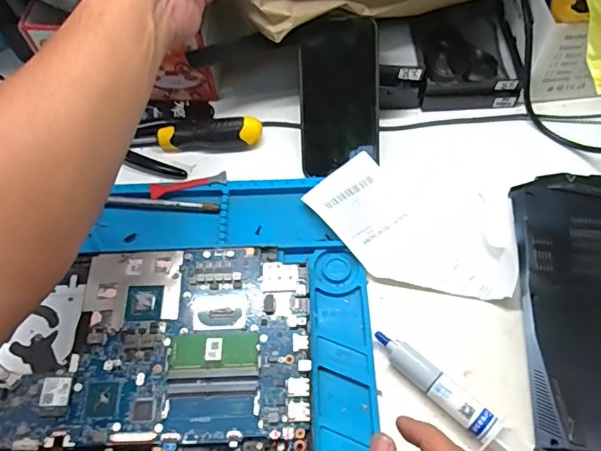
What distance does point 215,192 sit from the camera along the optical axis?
1.578 feet

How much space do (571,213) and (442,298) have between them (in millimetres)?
143

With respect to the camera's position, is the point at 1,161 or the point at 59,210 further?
the point at 59,210

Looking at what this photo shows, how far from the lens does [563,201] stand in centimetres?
45.2

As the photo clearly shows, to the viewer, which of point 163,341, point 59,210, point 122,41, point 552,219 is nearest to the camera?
point 59,210

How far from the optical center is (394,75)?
0.502 metres

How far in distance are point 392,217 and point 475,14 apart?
29.6cm

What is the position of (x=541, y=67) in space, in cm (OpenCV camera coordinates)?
(23.9, -15.6, 50.1)

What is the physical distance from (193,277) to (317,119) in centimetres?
18.9

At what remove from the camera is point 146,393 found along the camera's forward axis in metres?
0.375

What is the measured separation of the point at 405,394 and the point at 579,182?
0.258 meters

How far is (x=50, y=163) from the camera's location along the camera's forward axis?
30.0cm

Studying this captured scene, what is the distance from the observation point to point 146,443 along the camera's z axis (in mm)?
357

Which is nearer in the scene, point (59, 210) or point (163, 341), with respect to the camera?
point (59, 210)

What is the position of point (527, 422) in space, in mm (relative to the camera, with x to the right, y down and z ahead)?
(170, 147, 361)

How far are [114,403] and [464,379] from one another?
0.271 m

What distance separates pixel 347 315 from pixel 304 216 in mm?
105

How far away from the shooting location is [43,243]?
30.0 cm

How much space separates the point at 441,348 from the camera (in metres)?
0.404

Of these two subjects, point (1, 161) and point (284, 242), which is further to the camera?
point (284, 242)

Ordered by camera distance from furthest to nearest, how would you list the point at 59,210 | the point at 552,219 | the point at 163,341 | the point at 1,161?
the point at 552,219
the point at 163,341
the point at 59,210
the point at 1,161

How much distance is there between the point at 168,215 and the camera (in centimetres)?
47.3

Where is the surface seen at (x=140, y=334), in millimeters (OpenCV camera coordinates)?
(-128, 87, 398)
